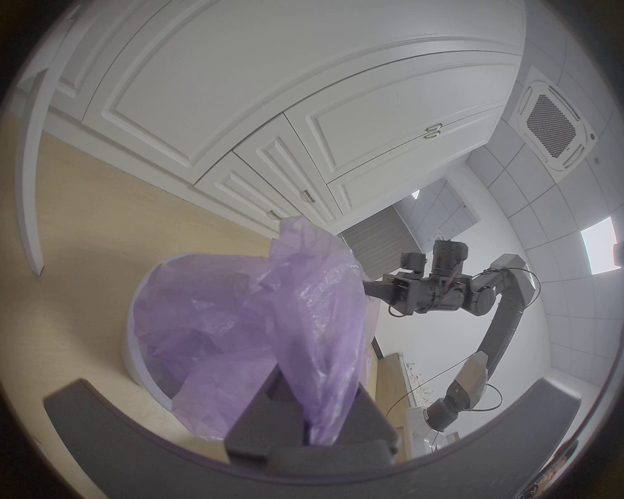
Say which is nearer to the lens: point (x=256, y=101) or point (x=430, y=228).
Point (x=256, y=101).

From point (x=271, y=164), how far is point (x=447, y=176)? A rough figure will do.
311 cm.

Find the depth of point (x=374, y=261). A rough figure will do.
610 cm.

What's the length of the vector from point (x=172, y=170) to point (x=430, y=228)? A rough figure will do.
587 cm.

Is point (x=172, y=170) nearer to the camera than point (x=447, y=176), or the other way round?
Point (x=172, y=170).

